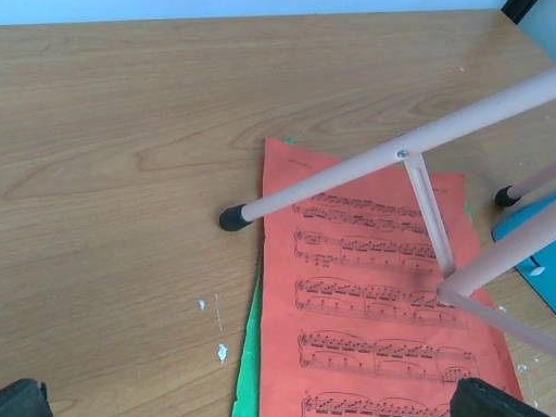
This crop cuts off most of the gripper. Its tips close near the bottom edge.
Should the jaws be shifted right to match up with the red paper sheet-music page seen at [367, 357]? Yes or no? Yes.
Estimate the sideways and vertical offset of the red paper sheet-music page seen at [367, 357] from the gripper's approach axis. 91 millimeters to the right; 136 millimeters down.
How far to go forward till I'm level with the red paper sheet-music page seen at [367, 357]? Approximately 185 millimeters.
